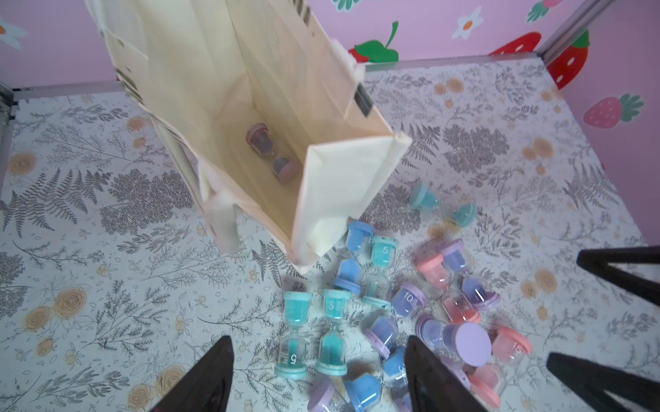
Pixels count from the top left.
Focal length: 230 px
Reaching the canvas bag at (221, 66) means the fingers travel 135 mm to the left, 114 mm up and 298 mm forward.
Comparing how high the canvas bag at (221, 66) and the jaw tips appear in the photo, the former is higher.
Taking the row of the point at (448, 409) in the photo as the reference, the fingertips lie above it.
